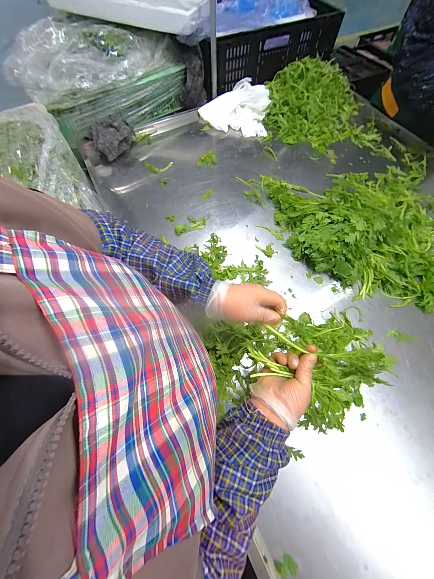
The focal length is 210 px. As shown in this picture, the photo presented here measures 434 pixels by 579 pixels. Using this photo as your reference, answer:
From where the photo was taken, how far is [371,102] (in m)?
0.834

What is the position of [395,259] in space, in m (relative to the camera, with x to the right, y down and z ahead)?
(0.465, -0.078, 0.553)

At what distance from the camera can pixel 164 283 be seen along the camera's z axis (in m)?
0.319

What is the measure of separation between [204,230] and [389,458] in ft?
2.102

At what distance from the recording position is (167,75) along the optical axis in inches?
31.15

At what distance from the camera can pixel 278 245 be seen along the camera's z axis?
1.952 ft

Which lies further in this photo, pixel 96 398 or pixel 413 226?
pixel 413 226

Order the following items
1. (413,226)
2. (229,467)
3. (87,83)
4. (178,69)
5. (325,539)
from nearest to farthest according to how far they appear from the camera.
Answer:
(229,467) → (325,539) → (413,226) → (87,83) → (178,69)

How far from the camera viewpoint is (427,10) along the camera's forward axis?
0.546m

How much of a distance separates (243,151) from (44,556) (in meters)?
0.926

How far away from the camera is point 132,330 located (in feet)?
0.611

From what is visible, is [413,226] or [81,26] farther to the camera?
[81,26]

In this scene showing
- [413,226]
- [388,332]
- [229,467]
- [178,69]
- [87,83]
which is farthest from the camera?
[178,69]

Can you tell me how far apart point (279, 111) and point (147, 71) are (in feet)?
1.635

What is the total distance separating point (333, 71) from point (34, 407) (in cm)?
128.1

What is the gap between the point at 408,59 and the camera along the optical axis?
0.612 m

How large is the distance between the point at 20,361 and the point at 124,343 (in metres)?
0.066

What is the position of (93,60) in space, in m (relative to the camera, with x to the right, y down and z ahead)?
(-0.408, -0.755, 0.703)

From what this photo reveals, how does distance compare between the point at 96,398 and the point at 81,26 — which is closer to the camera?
the point at 96,398

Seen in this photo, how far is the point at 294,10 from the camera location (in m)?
0.803

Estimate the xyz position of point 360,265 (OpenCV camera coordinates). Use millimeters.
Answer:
(352, -59, 522)

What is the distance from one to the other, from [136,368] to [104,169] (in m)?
1.034

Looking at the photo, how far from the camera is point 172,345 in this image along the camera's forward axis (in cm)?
23.7
